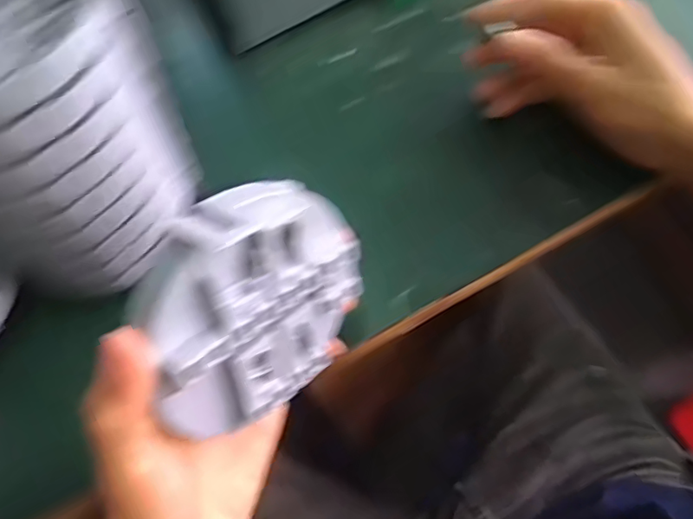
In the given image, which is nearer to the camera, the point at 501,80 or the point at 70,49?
the point at 70,49

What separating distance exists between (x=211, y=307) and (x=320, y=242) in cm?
5.5

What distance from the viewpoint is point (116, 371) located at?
0.616 ft

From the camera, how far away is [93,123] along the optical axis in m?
0.265

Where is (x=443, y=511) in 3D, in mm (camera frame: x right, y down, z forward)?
(87, 226, 508)

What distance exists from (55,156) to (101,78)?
0.040 m

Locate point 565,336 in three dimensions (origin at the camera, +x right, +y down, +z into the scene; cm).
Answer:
(23.4, 8.3, 60.1)

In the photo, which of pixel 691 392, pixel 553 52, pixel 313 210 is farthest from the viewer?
pixel 691 392

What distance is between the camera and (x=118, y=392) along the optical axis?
18.8 cm

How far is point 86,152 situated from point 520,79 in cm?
24.7

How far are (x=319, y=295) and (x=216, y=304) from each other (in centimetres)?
5.5

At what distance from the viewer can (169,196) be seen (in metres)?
0.335

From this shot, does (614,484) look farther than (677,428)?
No

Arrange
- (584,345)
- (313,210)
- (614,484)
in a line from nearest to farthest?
(313,210) < (614,484) < (584,345)

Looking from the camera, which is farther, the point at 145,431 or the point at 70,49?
the point at 70,49

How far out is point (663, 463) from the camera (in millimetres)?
478

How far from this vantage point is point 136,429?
7.99 inches

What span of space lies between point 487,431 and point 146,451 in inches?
20.54

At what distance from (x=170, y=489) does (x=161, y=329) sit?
0.073 metres

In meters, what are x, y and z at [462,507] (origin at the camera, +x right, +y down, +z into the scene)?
(0.100, 0.215, 0.490)

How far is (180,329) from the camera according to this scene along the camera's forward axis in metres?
0.197

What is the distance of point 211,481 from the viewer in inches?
10.05

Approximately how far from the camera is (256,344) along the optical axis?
0.745ft
